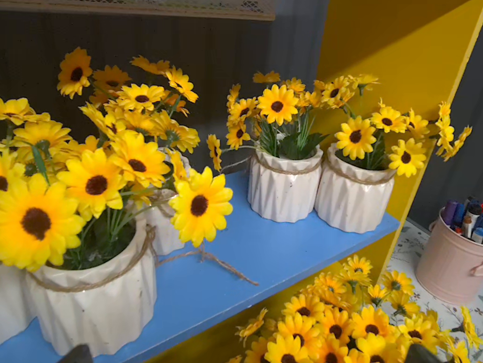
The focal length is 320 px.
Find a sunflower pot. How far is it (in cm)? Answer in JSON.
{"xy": [355, 191], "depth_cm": 36.7}
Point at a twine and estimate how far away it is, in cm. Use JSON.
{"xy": [48, 285], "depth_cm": 20.8}
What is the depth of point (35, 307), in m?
0.224
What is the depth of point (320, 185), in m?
0.403
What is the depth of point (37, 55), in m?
0.404
